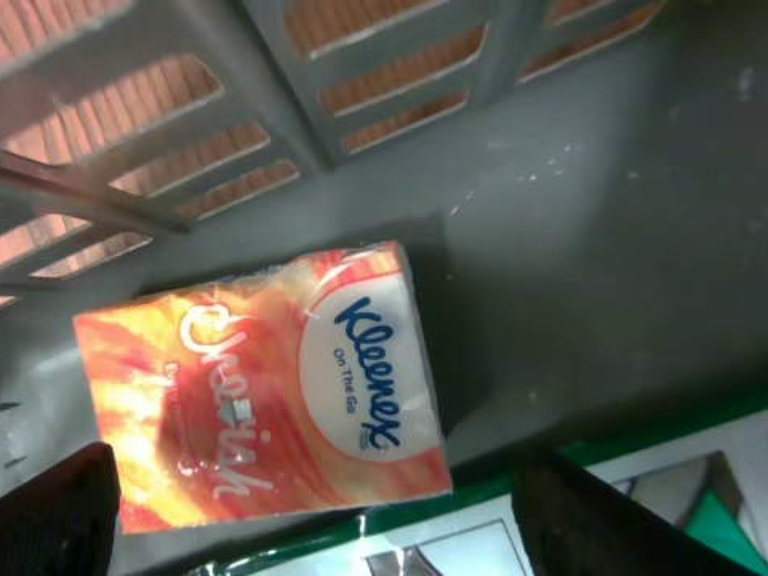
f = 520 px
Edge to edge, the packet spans 0.049 m.
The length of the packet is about 0.070 m.
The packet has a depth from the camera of 0.105 m.
